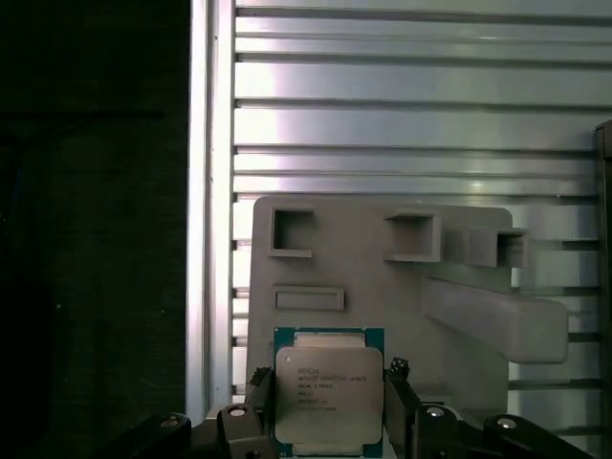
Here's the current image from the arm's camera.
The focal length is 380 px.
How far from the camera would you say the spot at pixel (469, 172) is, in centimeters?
32.5 centimeters

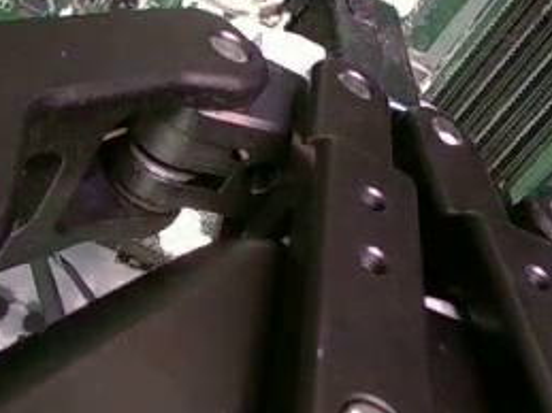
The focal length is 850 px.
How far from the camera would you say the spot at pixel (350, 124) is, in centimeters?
11.3 centimeters

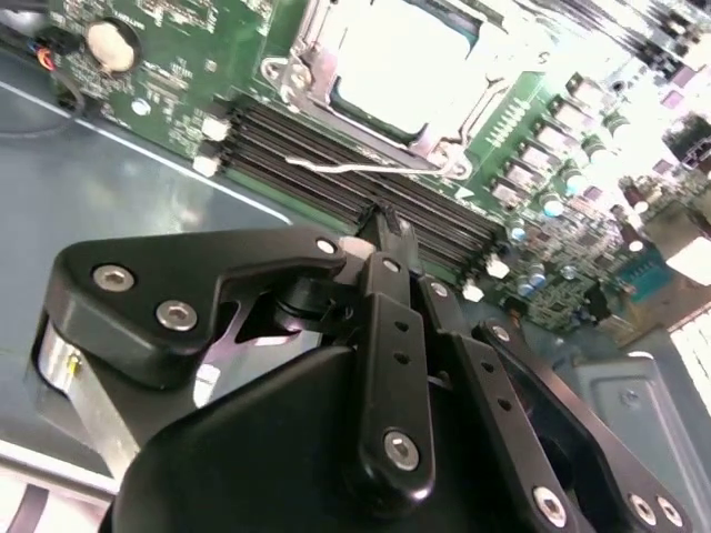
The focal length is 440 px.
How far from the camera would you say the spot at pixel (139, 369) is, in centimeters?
7.1 centimeters

